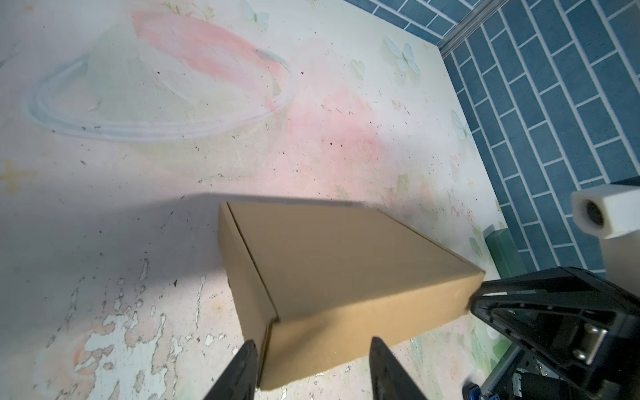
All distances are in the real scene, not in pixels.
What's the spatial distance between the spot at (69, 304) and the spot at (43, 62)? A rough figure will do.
Roughly 19 cm.
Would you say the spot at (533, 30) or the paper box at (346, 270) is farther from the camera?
The spot at (533, 30).
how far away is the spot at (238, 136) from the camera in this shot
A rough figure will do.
Roughly 26 cm.
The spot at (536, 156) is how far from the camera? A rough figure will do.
Roughly 57 cm.
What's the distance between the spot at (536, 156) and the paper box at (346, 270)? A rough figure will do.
Roughly 72 cm.
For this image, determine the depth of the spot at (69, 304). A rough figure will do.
Roughly 16 cm.
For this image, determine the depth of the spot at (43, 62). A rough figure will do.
Roughly 19 cm.
